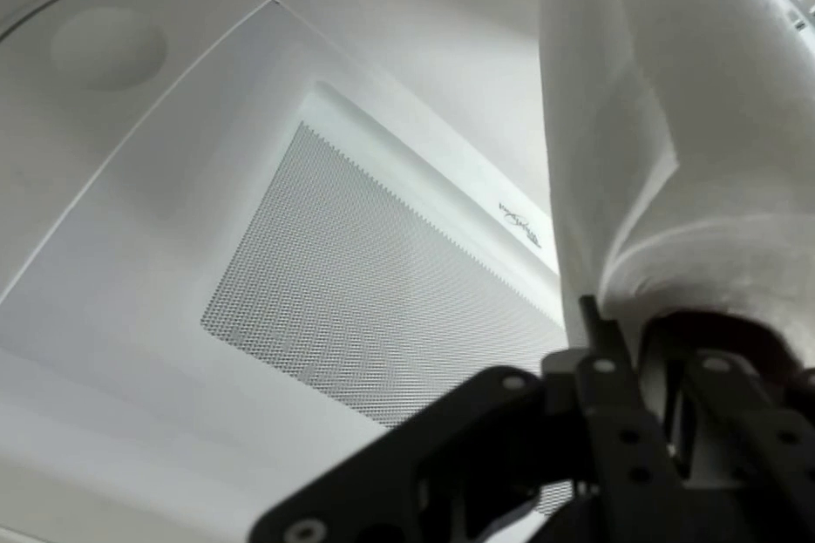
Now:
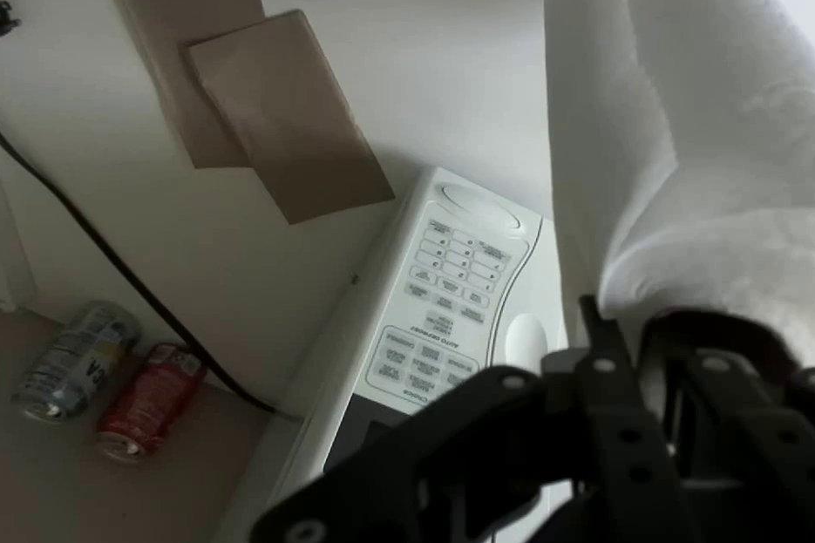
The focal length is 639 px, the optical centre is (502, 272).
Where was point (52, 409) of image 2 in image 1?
out of view
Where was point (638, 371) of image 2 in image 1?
on the gripper
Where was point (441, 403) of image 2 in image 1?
on the gripper
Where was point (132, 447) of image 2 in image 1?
out of view
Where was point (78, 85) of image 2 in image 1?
out of view
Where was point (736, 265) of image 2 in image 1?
moved
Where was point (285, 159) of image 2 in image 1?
out of view
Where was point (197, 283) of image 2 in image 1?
out of view
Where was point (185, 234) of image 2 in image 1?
out of view
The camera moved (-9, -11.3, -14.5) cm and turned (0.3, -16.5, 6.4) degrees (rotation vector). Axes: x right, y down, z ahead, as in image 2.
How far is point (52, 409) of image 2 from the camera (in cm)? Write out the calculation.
In image 1: out of view, so can't triangulate
Estimated depth ≈ 60.1 cm
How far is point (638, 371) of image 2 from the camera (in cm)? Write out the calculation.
In image 1: it moves with the camera, so can't triangulate
Estimated depth ≈ 15.5 cm
